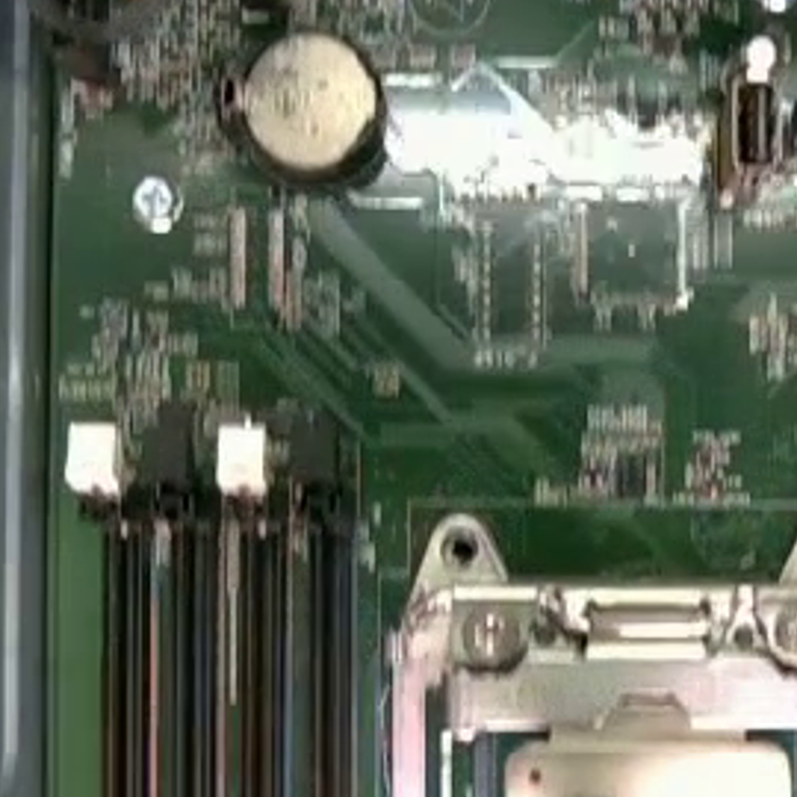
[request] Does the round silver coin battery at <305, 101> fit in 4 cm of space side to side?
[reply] Yes
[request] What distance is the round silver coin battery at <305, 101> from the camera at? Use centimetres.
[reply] 17.6 cm
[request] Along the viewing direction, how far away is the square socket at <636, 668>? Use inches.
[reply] 6.9 in
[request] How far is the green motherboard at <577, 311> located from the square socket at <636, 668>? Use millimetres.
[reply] 56 mm
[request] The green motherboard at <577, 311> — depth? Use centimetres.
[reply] 18.3 cm
